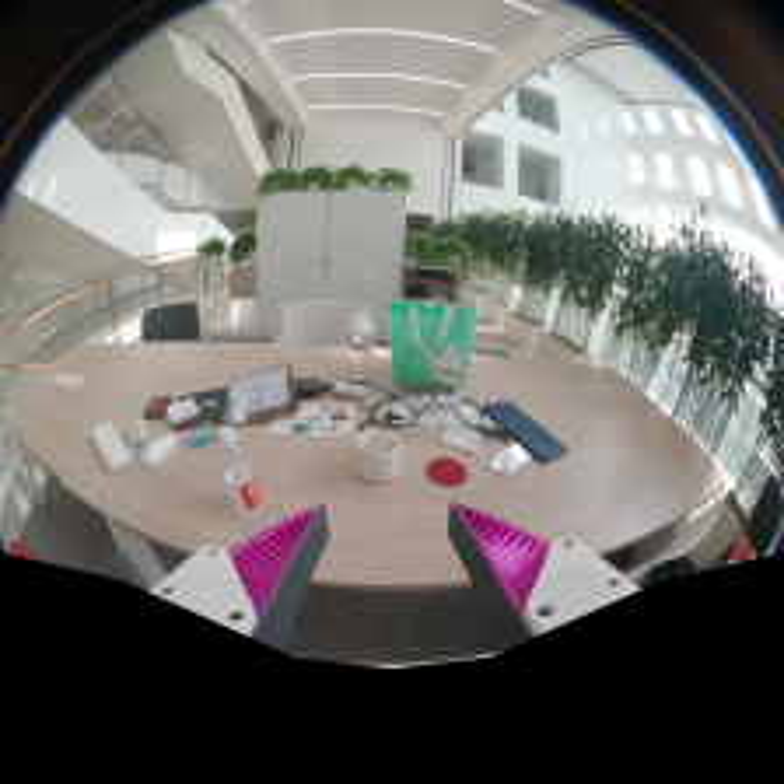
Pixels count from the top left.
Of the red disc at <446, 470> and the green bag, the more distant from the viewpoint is the green bag.
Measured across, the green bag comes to 247 millimetres.
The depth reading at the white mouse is 540 millimetres.
